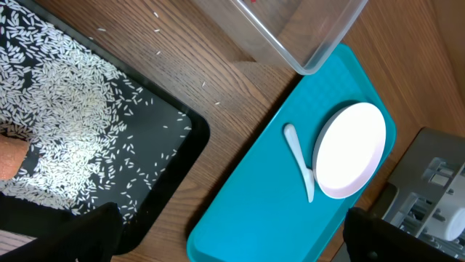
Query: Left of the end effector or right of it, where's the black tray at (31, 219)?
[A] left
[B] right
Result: A
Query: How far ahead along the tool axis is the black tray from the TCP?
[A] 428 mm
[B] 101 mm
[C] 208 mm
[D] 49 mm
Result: B
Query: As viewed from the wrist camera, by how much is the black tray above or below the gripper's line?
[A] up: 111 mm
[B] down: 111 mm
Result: B
